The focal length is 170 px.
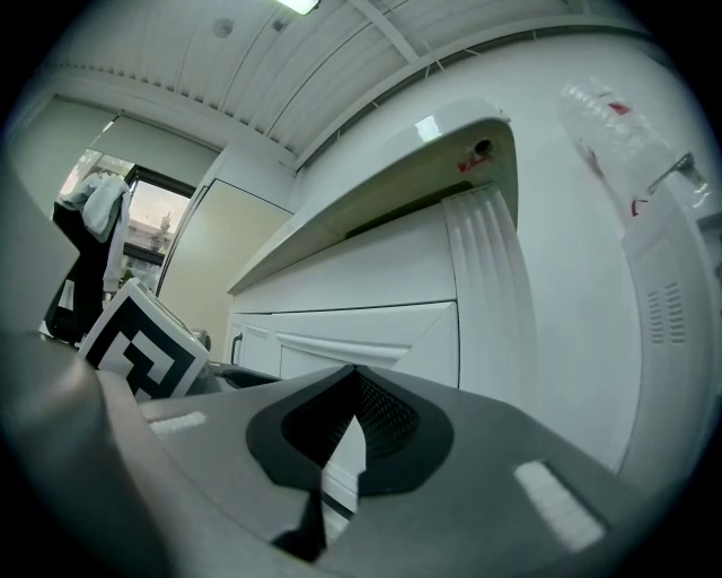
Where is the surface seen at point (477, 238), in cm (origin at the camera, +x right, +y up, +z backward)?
(8.9, 3.7, -11.2)

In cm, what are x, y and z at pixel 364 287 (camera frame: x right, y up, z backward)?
(0.4, 0.0, -17.9)

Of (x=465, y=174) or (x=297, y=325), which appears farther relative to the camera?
(x=297, y=325)

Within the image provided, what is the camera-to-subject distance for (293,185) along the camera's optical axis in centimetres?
206.3

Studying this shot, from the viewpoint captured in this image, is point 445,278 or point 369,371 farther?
point 445,278

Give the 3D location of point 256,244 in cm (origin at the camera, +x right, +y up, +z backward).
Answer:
(-88.4, 36.0, -129.2)

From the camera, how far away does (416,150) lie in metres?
0.102

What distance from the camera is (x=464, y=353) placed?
3.97 inches

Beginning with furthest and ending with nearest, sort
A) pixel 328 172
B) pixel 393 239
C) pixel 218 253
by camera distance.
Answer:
pixel 328 172, pixel 218 253, pixel 393 239

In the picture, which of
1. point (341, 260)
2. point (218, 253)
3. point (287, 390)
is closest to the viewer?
point (287, 390)

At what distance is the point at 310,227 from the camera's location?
0.204 metres

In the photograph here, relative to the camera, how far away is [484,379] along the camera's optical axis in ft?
0.287

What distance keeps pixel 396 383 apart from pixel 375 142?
154.4 cm

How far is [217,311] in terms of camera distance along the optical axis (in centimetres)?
93.1

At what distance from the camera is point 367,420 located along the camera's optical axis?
0.284 feet

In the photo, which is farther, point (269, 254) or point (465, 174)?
point (269, 254)

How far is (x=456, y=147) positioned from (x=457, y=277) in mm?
96

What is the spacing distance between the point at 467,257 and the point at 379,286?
0.083 metres

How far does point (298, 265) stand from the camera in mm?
299

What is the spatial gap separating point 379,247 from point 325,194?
8.9 cm

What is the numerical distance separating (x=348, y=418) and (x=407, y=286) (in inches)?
4.40

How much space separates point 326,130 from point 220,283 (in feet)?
6.530

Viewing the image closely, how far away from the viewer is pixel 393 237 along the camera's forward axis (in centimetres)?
17.0
